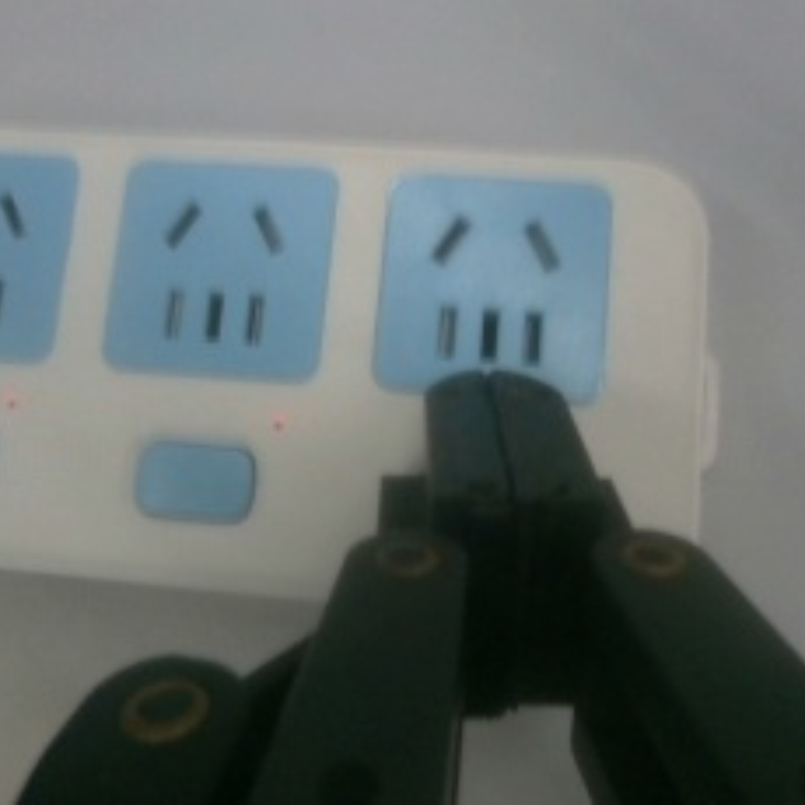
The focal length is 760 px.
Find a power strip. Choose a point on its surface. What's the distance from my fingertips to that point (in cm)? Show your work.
Where the fingertips would meet: pixel (479, 429), depth: about 11.2 cm
Power strip: pixel (68, 351), depth: about 11.7 cm
Ahead = object depth - fingertip depth = 11.7 - 11.2 = 0.5 cm
Right of the fingertips: about -6.3 cm
Down from the fingertips: about -1.2 cm
Straight-line distance = sqrt(ahead^2 + right^2 + down^2) = sqrt(0.5^2 + (-6.3)^2 + (-1.2)^2) = 6.4 cm
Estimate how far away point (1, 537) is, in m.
0.114
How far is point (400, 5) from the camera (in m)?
0.155
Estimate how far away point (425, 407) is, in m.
0.108
